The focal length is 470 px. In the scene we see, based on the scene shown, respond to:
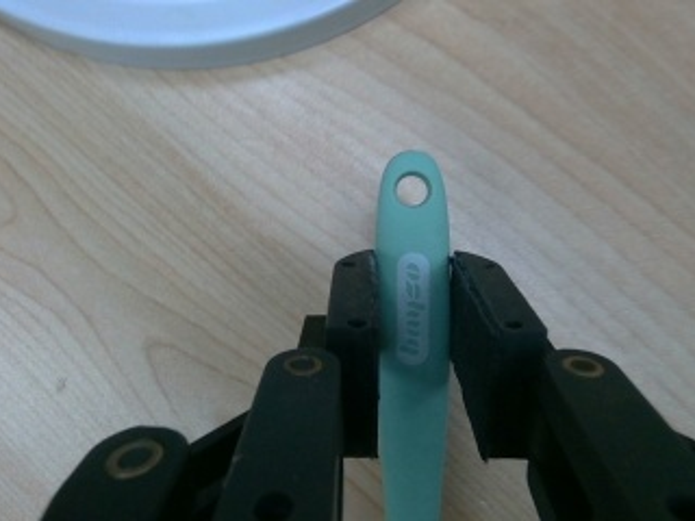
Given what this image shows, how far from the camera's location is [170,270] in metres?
0.134

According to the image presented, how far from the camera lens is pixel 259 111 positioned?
5.31 inches

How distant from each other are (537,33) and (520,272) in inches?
2.70

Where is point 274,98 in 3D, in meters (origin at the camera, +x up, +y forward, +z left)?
(0.046, 0.135, 0.020)

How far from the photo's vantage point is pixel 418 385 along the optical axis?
0.096m

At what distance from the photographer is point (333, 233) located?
132 mm

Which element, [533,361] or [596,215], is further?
[596,215]

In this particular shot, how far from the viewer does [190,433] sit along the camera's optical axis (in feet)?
0.429

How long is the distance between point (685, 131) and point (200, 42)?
135 mm

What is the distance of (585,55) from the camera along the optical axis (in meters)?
0.130

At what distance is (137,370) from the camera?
0.133m

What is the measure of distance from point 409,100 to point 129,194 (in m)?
0.083

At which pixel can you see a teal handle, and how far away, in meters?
(413, 326), 0.097 meters

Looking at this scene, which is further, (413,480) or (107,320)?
(107,320)

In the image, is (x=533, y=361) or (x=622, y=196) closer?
(x=533, y=361)

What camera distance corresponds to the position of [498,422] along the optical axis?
0.249 ft

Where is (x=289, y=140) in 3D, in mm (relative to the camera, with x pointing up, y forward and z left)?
(34, 134, 16)

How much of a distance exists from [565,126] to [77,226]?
140 mm
